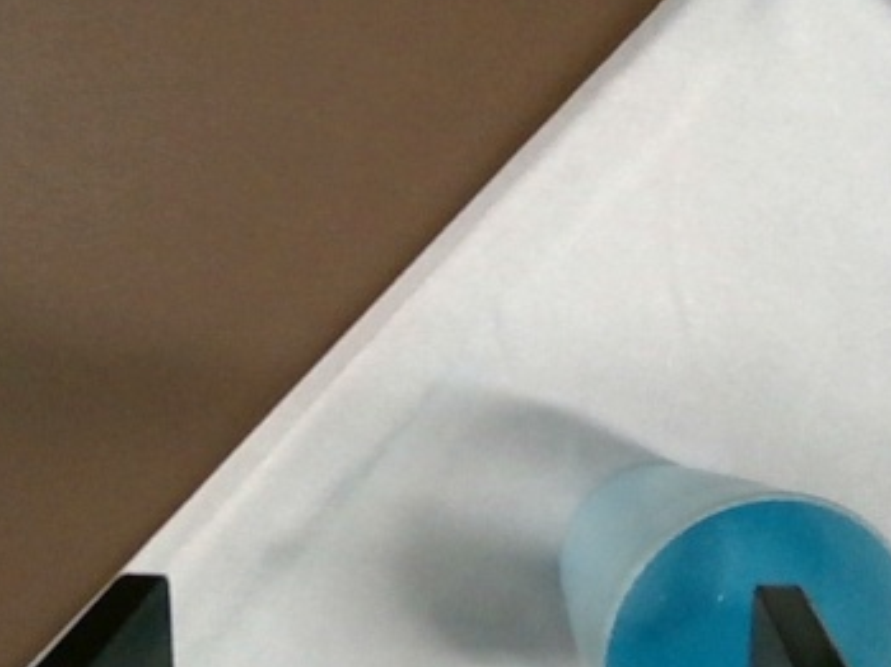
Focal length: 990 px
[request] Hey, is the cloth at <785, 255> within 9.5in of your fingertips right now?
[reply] Yes
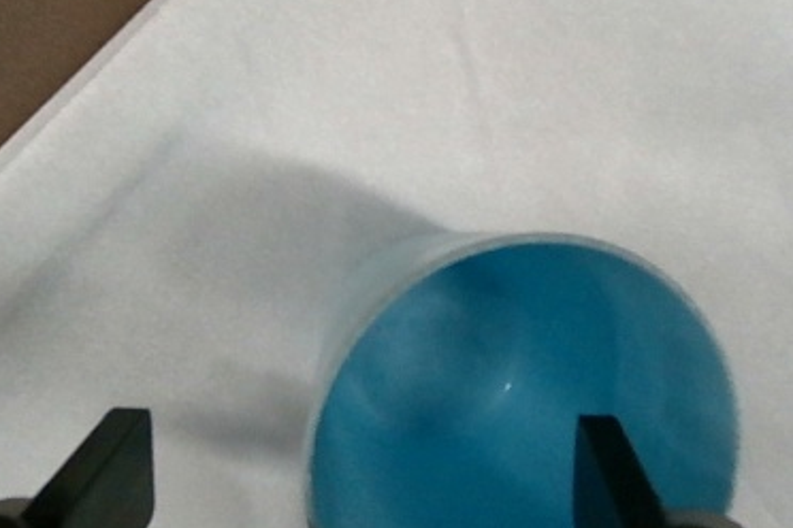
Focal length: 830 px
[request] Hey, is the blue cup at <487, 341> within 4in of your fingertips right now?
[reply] Yes
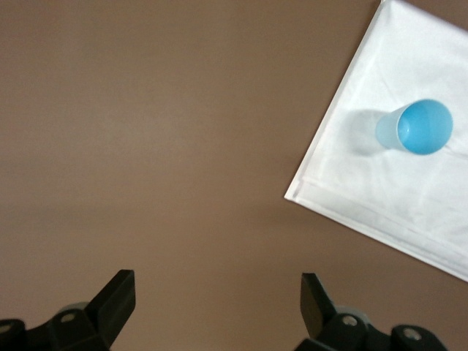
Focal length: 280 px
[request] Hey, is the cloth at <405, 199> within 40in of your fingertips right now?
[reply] Yes
